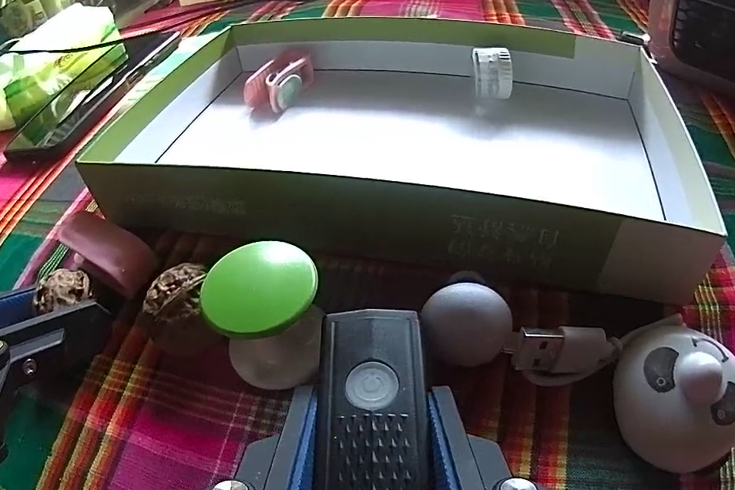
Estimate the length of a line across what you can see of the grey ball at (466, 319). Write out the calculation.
Real size: about 2.4 cm
Edges: (456, 282), (480, 365)
Apparent size = sqrt((480 - 456)^2 + (365 - 282)^2) = 86 px
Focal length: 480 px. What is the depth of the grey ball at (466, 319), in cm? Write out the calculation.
Distance = focal length * real size / apparent size = 480 * 2.4 / 86 = 13.4 cm
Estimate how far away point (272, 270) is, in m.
0.127
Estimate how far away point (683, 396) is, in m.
0.102
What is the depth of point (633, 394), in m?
0.111
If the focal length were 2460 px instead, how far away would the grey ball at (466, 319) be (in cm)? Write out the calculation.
Distance = focal length * real size / apparent size = 2460 * 2.4 / 86 = 68.7 cm
